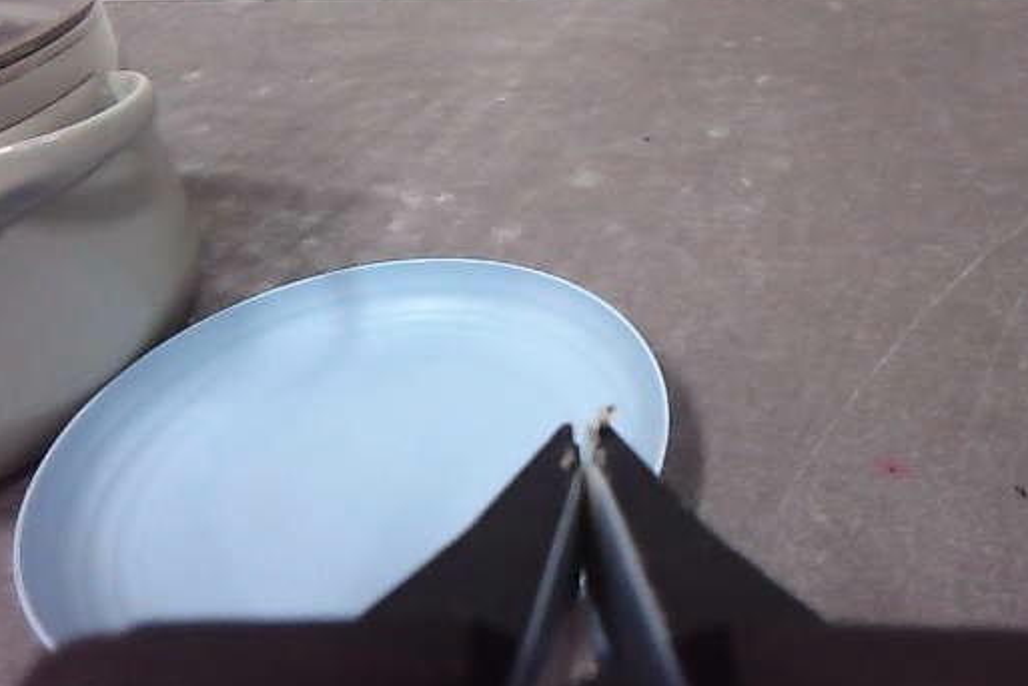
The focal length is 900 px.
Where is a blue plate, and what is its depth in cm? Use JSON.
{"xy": [321, 434], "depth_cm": 32.4}
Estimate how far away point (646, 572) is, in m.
0.09
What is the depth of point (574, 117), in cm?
55.1
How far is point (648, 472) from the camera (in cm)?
11.1
